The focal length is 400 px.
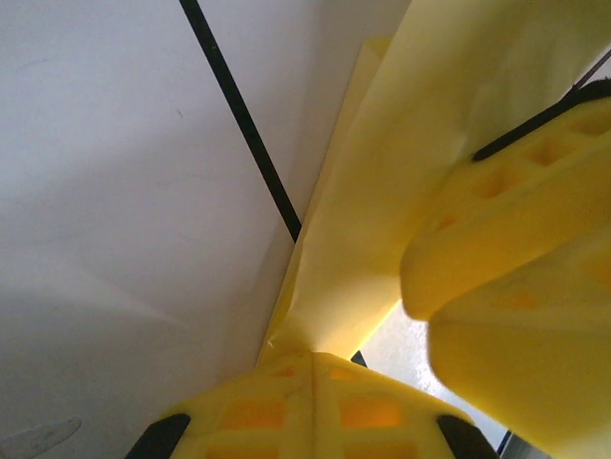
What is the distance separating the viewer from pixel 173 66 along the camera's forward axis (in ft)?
0.255

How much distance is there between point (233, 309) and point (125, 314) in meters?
0.023

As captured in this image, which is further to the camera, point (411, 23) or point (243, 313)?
point (411, 23)

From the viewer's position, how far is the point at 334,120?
104mm

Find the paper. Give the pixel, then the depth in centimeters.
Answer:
(383, 179), 10.2 centimeters

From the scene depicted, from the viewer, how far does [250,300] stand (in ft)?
0.291

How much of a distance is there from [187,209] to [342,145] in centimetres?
4.3

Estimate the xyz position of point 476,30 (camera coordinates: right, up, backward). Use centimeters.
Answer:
(4.8, 5.5, -10.9)

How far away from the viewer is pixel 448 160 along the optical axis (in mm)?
107

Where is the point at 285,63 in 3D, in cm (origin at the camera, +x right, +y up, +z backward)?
(-0.5, 4.0, -9.5)

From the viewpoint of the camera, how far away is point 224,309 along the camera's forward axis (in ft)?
0.278

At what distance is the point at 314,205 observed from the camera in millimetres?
98

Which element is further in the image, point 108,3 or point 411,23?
point 411,23

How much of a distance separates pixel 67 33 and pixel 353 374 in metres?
0.081

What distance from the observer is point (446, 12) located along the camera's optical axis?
11.1 centimetres

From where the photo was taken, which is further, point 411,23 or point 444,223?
point 411,23

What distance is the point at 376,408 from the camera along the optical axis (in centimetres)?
7.2

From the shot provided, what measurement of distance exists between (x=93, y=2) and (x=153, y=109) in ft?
0.066
